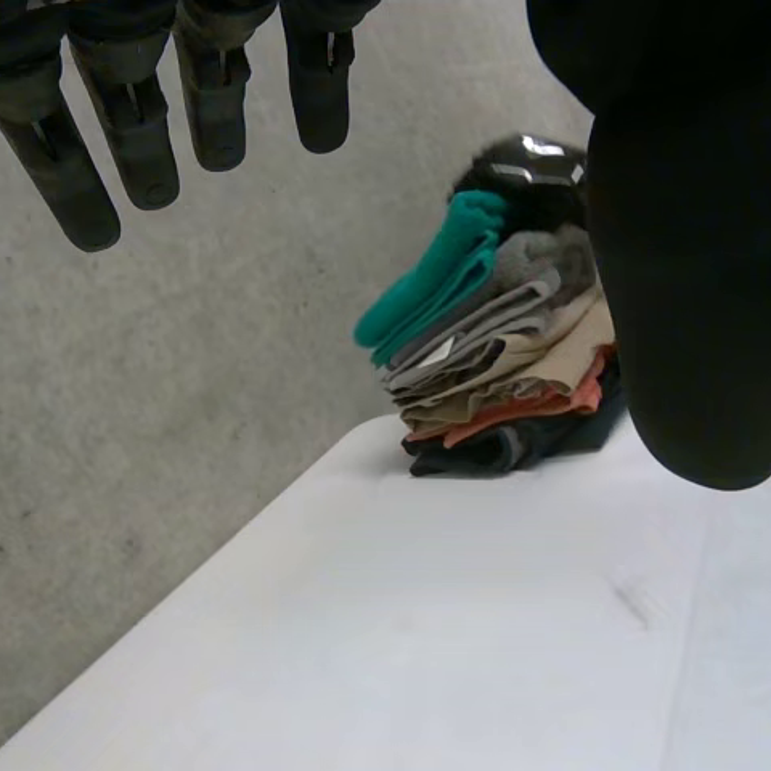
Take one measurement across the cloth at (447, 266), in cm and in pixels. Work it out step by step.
True span ≈ 21.7 cm
Edge pixels: (376, 360), (501, 197)
Span in pixels = √((501 − 376)² + (360 − 197)²) = 205 px
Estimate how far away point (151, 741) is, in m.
0.48
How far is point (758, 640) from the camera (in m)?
0.34
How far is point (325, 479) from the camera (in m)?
0.85
